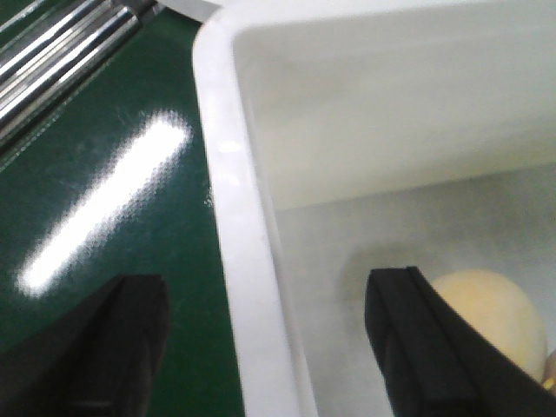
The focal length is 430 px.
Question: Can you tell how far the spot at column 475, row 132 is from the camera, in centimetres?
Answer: approx. 28.3 cm

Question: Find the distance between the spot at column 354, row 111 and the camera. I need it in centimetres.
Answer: approx. 23.5 cm

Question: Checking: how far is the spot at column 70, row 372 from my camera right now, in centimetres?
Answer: approx. 7.6 cm

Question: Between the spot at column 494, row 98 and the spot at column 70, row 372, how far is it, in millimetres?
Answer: approx. 251 mm

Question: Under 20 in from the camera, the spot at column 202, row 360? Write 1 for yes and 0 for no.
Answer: 1

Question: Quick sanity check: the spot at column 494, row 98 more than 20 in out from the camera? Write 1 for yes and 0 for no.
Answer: 0

